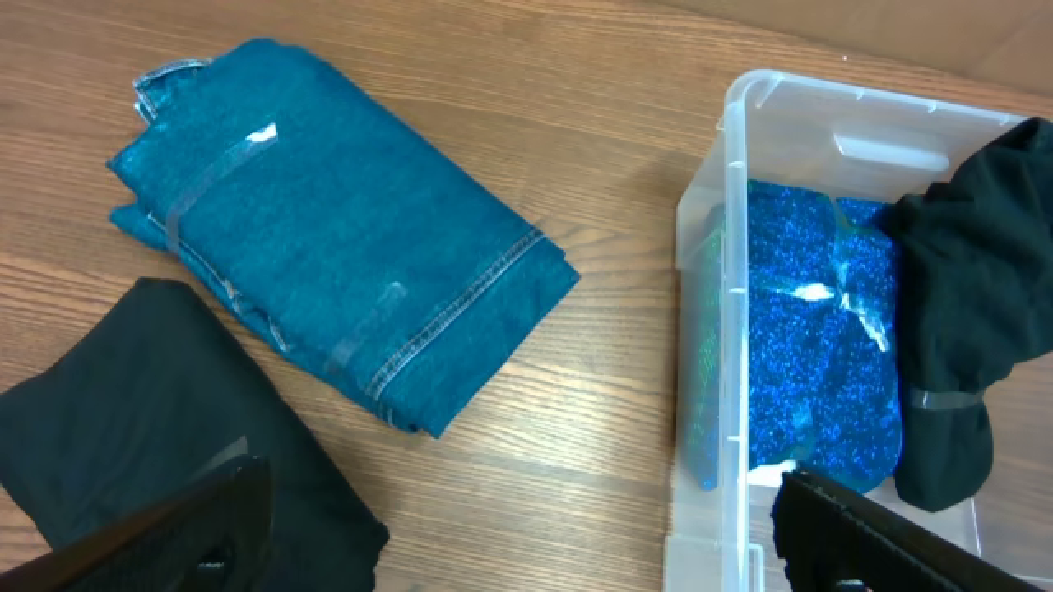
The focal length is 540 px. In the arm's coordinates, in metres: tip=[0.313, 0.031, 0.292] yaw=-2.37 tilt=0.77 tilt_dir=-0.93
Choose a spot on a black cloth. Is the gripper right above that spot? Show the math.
Black cloth: at (155, 402)
Spot straight below the gripper: (475, 471)
Gap right in the picture: about -0.199 m
Gap up in the picture: about 0.039 m
Picture right, in the arm's axes = (cos(yaw), sin(yaw)) = (cos(-2.37), sin(-2.37)) = (-0.717, -0.697)
Picture up, in the arm's axes = (-sin(yaw), cos(yaw)) = (0.697, -0.717)
Move = gap right * picture right + gap up * picture up = -0.199 * (-0.717, -0.697) + 0.039 * (0.697, -0.717) = (0.170, 0.111) m
New position = tip + move = (0.313, 0.031) + (0.170, 0.111) = (0.483, 0.142) m
Distance to move = sqrt(0.170^2 + 0.111^2) = 0.203 m
Lined up (within 0.02 m)? 0.203 >= 0.02, so no
